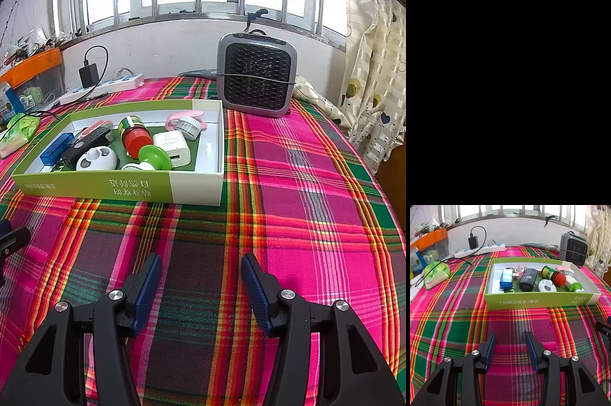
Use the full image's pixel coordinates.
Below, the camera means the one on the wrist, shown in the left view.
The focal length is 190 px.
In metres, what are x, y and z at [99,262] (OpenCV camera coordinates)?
(-0.076, 0.043, 0.121)

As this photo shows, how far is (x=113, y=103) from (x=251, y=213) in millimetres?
344

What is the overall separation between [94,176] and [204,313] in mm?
128

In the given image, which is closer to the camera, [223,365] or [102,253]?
[223,365]

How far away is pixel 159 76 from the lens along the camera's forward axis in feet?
1.80

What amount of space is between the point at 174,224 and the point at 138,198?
3.9 cm

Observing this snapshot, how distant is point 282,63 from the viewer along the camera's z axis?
19.7 centimetres

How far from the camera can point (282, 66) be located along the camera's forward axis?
0.655 feet

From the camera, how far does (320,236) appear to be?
135 millimetres

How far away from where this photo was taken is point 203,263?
0.405 ft

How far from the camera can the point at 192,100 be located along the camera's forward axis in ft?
0.72

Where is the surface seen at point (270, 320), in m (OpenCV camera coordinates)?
(0.028, 0.048, 0.064)

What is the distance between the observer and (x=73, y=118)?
0.766 ft

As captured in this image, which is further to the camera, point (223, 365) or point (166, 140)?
point (166, 140)

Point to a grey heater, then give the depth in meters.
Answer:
(256, 83), 0.228 meters

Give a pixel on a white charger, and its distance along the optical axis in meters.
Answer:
(171, 143), 0.174 meters

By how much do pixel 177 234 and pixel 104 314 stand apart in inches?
3.27

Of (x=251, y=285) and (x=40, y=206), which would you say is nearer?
(x=251, y=285)

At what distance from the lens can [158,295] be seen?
0.11 metres
